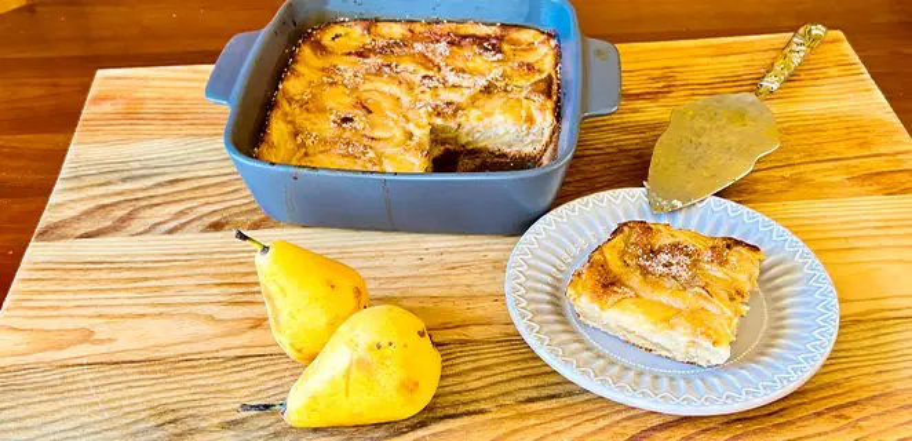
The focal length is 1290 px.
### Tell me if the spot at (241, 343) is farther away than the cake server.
nope

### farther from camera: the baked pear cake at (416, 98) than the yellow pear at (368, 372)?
yep

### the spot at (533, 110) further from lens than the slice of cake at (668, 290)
yep

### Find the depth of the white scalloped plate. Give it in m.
0.760 meters

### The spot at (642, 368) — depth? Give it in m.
0.770 meters

